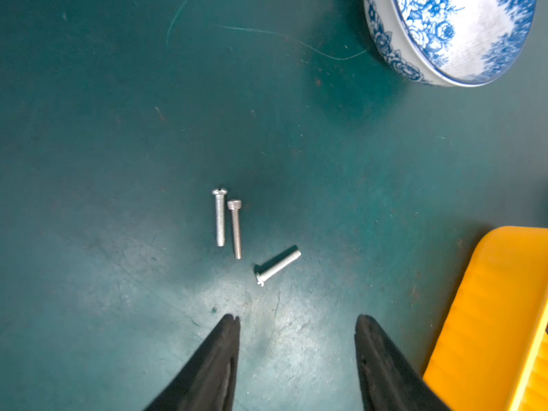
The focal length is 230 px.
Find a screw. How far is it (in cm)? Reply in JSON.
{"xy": [234, 204], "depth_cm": 13.9}
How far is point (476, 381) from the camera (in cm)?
15.7
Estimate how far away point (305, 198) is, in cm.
15.8
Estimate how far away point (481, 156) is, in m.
0.208
